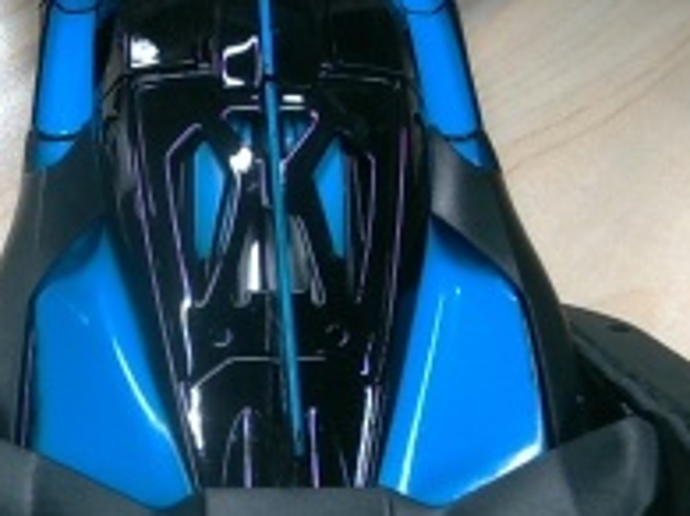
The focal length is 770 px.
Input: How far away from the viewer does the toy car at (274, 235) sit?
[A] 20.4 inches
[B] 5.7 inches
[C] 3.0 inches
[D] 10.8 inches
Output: [C] 3.0 inches
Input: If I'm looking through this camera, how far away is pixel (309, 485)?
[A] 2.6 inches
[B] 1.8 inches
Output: [A] 2.6 inches
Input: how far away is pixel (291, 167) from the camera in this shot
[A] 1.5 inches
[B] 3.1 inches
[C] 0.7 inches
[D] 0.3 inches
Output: [B] 3.1 inches
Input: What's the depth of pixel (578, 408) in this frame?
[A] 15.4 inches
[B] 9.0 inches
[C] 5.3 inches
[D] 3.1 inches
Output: [D] 3.1 inches
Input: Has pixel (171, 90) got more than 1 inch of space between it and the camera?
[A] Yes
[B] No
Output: [A] Yes
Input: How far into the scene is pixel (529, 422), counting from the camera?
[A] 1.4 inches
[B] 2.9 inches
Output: [B] 2.9 inches
